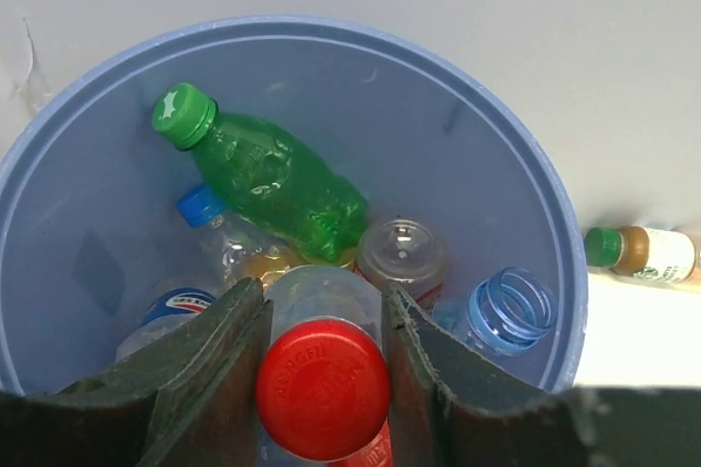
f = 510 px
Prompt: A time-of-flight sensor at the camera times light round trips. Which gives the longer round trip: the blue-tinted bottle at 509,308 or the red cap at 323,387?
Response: the blue-tinted bottle

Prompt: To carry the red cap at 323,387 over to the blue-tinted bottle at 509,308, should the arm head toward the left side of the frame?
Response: no

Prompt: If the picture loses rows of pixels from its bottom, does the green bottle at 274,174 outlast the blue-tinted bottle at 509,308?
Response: yes

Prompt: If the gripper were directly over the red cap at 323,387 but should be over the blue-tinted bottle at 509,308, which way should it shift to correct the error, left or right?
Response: right

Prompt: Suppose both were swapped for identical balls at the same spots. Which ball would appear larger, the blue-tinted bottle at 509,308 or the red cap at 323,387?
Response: the red cap

